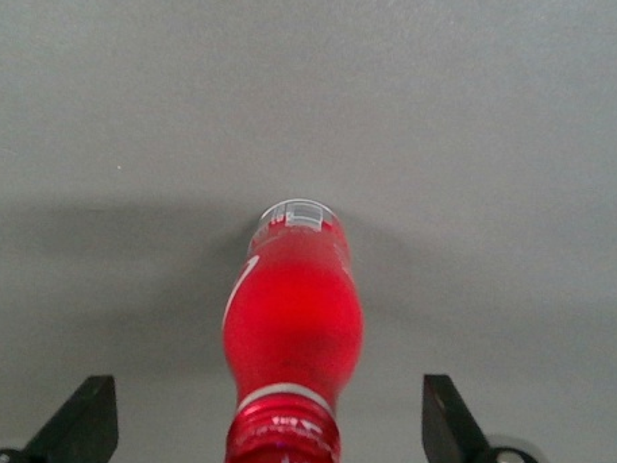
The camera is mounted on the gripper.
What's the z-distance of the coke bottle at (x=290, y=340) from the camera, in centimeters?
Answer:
Approx. 15.1 cm
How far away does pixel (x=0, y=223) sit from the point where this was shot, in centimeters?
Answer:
Approx. 29.3 cm
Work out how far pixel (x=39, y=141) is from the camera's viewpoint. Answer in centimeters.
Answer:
Approx. 28.1 cm
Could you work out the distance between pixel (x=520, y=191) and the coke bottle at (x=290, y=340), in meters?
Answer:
Approx. 0.195 m
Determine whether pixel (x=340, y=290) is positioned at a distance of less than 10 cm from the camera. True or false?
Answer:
False
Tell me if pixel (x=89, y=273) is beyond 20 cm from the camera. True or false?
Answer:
True
